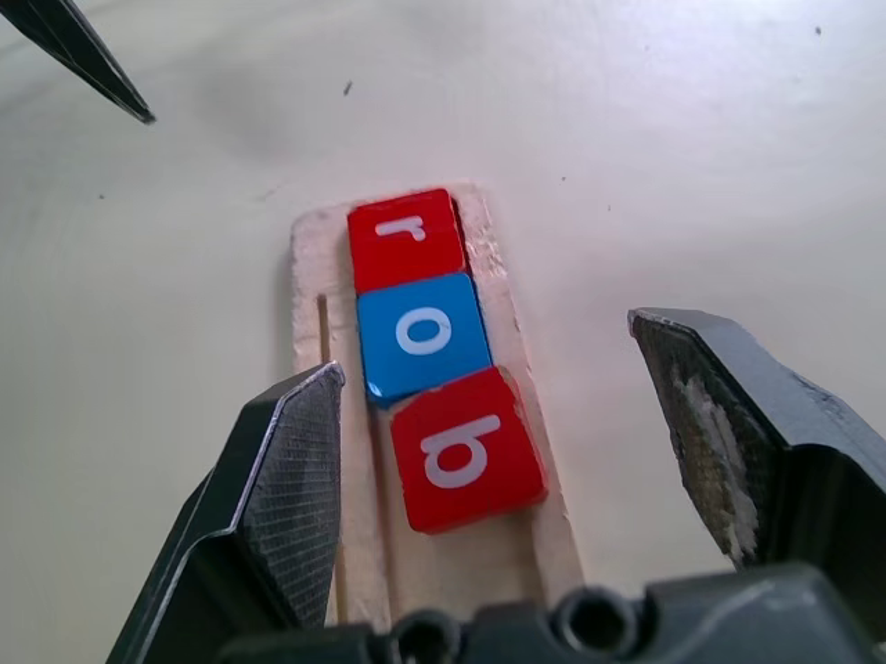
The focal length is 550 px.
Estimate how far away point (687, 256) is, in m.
0.16
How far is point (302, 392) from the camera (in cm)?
8.7
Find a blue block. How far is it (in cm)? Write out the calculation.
Position in the image: (422, 338)
Endpoints: (363, 352), (482, 324)
Size in pixels = sqrt((482 - 363)**2 + (352 - 324)**2) = 122 px
Real size ~ 3.1 cm
Distance = focal length * real size / size in pixels = 550 * 3.1 / 122 = 14.0 cm
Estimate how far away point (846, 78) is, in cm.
17.7
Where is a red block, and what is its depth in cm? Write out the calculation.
Position in the image: (468, 464)
Endpoints: (440, 387), (483, 516)
Size in pixels = sqrt((483 - 440)**2 + (516 - 387)**2) = 136 px
Real size ~ 3.0 cm
Distance = focal length * real size / size in pixels = 550 * 3.0 / 136 = 12.1 cm
